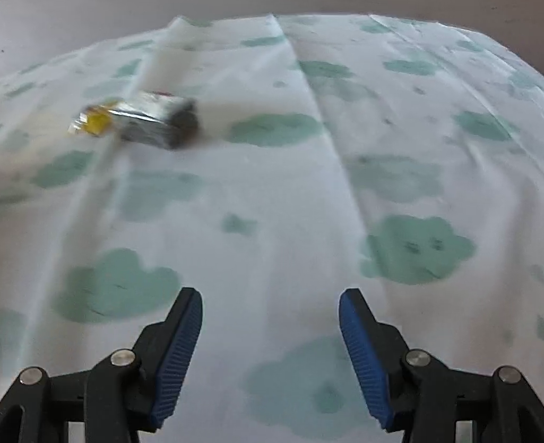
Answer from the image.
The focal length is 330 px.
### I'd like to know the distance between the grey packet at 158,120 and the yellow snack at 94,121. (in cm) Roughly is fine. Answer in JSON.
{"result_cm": 7}

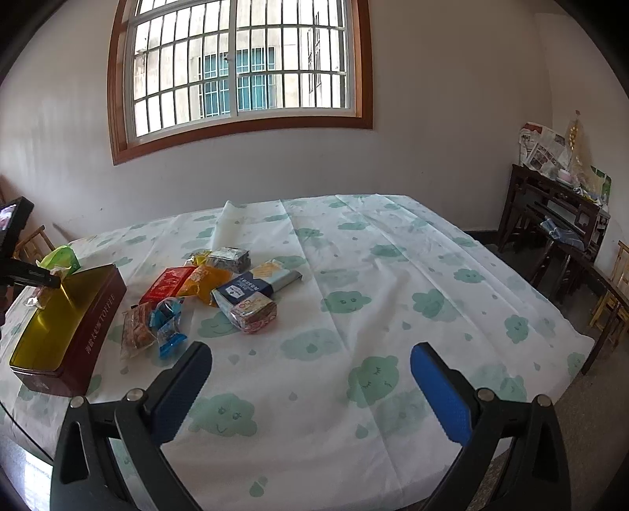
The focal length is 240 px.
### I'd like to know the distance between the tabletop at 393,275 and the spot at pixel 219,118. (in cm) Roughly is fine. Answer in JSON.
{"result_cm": 134}

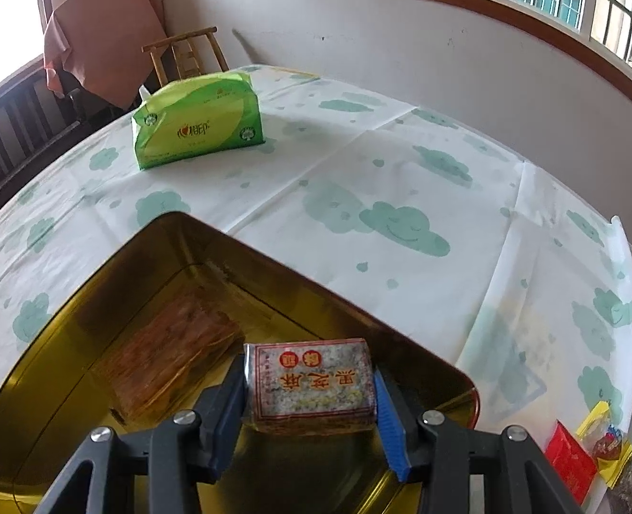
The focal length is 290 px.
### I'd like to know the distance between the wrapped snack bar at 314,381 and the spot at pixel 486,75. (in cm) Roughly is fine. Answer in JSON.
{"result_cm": 106}

